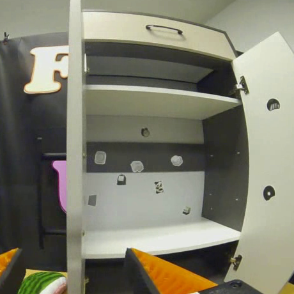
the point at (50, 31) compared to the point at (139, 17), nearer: the point at (139, 17)
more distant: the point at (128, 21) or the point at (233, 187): the point at (233, 187)
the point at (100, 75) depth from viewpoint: 36.2 cm
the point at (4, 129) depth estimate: 40.8 cm
